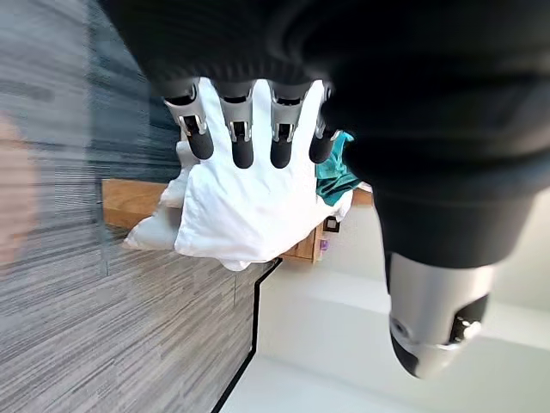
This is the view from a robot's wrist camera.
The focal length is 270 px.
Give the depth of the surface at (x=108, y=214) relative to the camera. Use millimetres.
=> That's 727 millimetres.
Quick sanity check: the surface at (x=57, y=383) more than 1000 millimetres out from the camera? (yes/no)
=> No
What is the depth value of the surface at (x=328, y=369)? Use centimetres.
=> Somewhere near 187.5 centimetres.
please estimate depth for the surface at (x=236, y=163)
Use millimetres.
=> Looks like 181 millimetres.
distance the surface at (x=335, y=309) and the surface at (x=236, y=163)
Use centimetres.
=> 183.1 centimetres
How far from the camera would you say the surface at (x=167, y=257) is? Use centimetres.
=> It's about 101.8 centimetres away.
